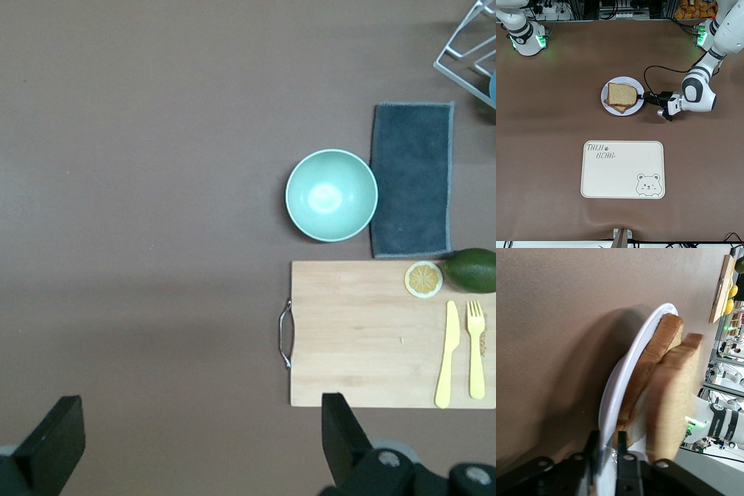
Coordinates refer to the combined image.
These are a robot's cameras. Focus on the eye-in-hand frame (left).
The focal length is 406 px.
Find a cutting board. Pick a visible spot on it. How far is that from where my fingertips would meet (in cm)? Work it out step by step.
Where the fingertips would meet: at (203, 400), depth ≈ 16.4 cm
Cutting board: at (364, 336), depth ≈ 64.1 cm
Ahead = object depth - fingertip depth = 64.1 - 16.4 = 47.7 cm
Right of the fingertips ≈ 22.4 cm
Down from the fingertips ≈ 7.3 cm
Total distance = sqrt(ahead^2 + right^2 + down^2) = sqrt(47.7^2 + 22.4^2 + 7.3^2) = 53.2 cm
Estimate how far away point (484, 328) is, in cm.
63.0
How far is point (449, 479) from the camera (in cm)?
9.8
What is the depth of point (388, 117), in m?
0.625
